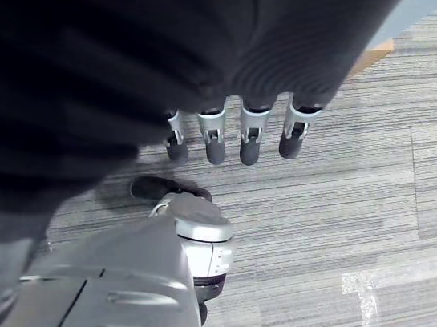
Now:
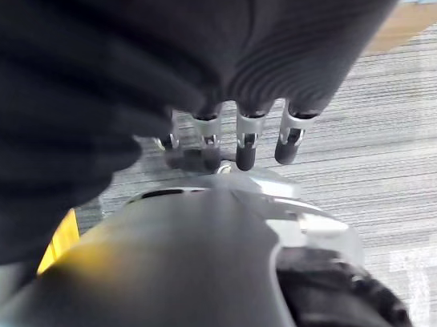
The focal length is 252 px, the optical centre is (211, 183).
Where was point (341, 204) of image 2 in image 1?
[295, 229]
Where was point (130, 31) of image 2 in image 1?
on the gripper
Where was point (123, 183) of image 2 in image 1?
[72, 211]
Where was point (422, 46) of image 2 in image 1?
[361, 84]
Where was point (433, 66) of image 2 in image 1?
[372, 103]
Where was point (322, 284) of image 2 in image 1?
moved
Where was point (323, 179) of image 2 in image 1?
[277, 206]
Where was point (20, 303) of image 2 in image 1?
out of view
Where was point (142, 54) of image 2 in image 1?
on the gripper
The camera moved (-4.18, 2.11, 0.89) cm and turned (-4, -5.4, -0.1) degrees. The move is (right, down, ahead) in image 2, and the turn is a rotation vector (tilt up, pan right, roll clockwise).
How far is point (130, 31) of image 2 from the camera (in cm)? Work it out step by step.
Same point in image 1: it moves with the camera, so can't triangulate
Depth by eye ≈ 5.5 cm
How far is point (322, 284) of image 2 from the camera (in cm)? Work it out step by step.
Same point in image 1: it moved, so can't triangulate
Depth by eye ≈ 9.5 cm
